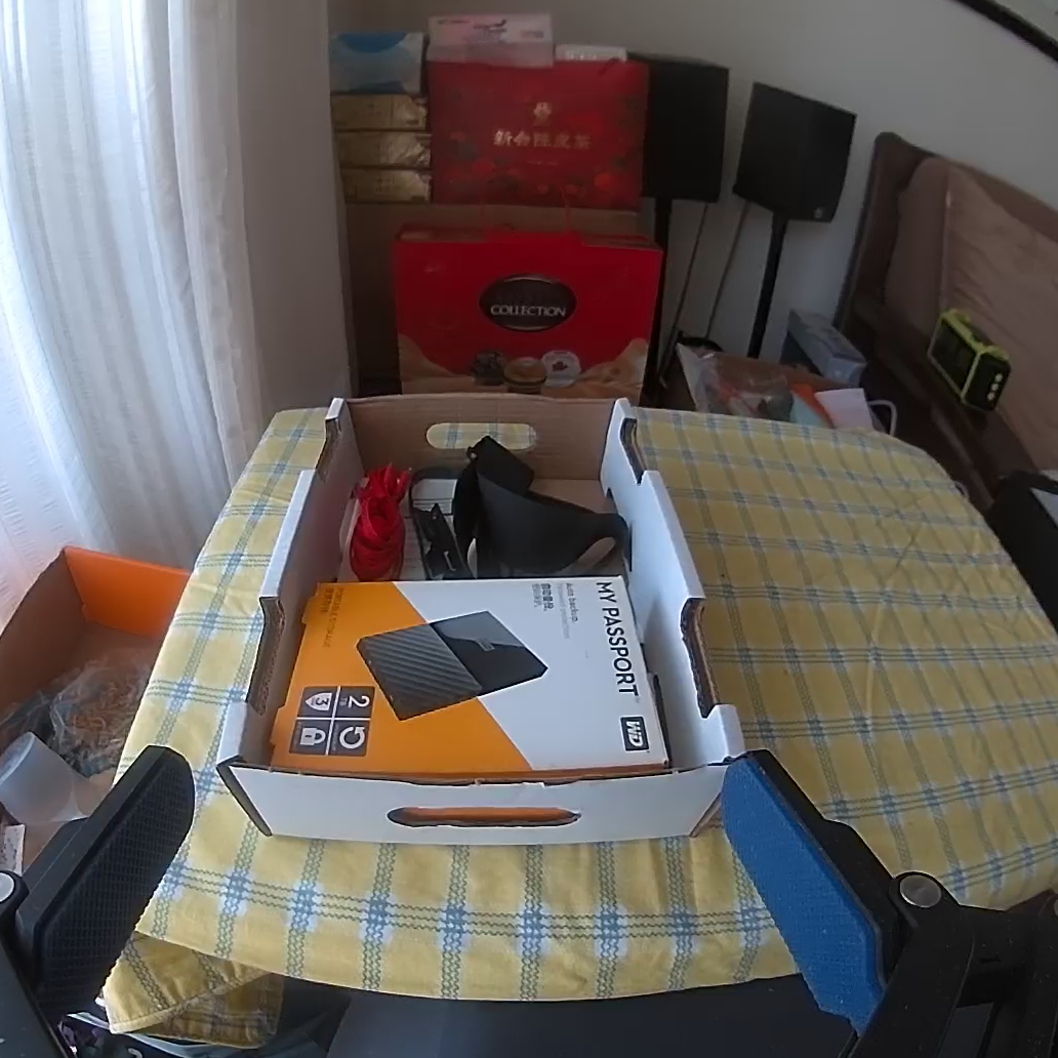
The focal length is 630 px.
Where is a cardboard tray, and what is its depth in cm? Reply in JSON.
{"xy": [483, 816], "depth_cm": 21.6}
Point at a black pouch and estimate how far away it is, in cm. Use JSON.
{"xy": [533, 527], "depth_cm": 32.0}
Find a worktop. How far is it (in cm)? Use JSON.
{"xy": [852, 631], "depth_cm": 31.6}
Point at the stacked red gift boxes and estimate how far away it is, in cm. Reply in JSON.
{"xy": [527, 308], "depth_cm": 71.9}
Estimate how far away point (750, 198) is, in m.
0.85
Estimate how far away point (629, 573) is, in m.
0.33
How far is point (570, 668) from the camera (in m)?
0.24
